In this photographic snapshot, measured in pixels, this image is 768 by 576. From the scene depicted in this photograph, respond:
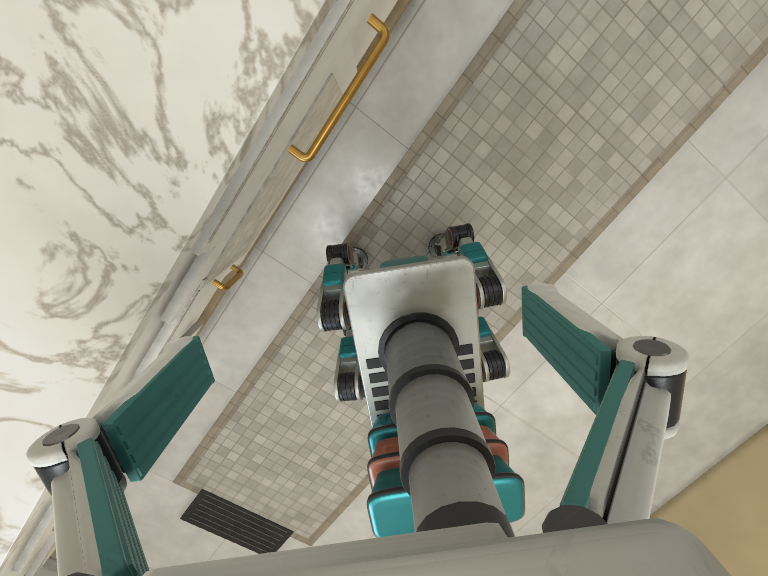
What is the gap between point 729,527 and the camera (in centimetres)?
164.2

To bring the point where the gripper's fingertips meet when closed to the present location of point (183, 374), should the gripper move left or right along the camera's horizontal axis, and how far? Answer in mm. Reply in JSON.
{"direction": "left", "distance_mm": 72}

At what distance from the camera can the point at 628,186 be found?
1333mm

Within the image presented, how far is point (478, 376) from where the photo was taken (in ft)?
3.100

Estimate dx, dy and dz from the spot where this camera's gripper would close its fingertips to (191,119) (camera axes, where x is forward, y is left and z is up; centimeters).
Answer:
(24.8, 20.6, 21.0)

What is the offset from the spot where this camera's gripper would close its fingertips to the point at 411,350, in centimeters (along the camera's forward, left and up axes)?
(58.7, -6.5, -10.6)

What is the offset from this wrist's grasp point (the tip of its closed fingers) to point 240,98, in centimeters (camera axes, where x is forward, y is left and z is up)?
(24.2, 14.9, 23.0)

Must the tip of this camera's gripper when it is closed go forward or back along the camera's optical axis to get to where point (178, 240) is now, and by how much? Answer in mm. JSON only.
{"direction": "forward", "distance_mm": 294}

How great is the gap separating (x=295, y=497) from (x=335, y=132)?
5.354 feet

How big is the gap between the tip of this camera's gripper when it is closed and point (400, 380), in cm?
54.2

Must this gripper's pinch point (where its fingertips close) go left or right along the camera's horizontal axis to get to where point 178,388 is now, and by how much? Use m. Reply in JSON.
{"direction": "left", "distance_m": 0.071}

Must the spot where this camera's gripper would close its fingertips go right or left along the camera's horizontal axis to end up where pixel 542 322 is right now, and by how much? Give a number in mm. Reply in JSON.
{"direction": "right", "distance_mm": 72}

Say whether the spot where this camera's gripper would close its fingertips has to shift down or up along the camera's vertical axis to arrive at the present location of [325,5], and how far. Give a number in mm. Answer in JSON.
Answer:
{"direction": "up", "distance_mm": 318}

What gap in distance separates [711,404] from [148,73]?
2.285 meters

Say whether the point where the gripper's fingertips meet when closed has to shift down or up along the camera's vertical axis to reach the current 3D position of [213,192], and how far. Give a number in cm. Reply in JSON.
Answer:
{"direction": "up", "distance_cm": 13.5}

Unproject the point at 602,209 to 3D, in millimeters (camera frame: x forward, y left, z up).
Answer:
(1358, -793, 285)

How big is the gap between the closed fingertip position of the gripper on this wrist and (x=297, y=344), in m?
1.394

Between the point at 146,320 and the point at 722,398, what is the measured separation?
7.308 ft

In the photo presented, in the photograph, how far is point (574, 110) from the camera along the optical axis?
124.2 centimetres

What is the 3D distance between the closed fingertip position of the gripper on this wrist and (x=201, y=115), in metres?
0.380
